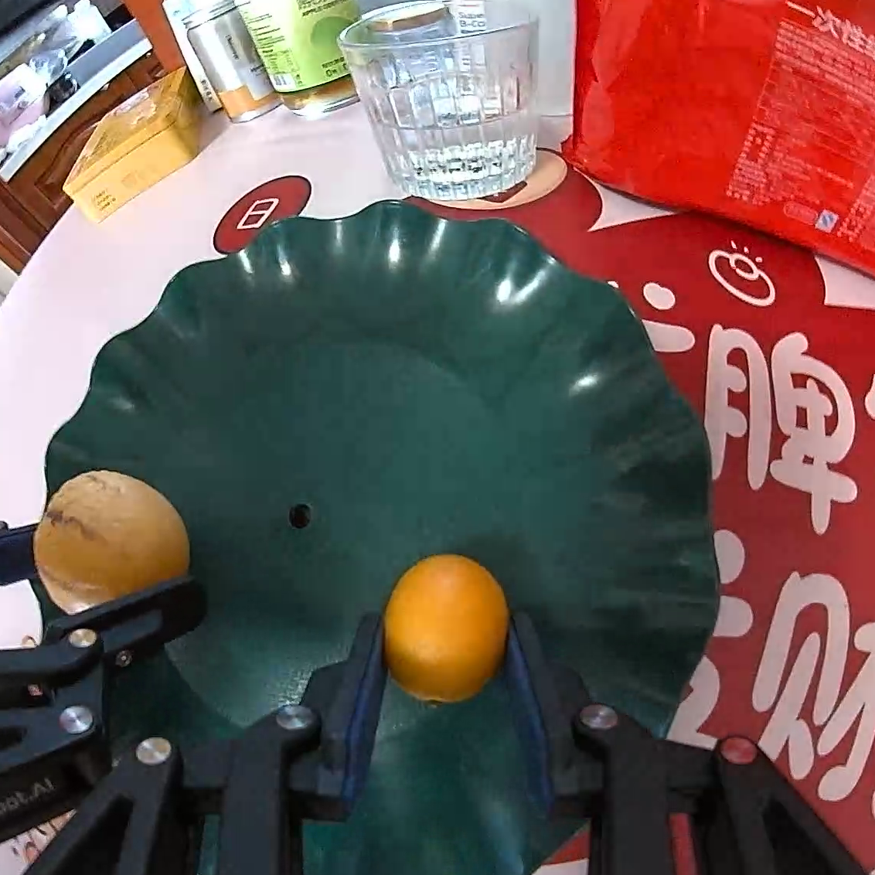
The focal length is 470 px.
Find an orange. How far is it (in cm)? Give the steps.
Location: (446, 628)
Endpoints: (446, 554), (446, 703)
Size in pixels = 703 − 554 = 149 px
Real size ≈ 3.6 cm
Depth = focal length × real size / size in pixels = 470 × 3.6 / 149 = 11.4 cm
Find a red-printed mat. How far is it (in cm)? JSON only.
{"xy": [829, 452], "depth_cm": 13.1}
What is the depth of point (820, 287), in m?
0.149
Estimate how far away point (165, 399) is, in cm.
16.1
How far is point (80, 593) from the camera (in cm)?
10.4
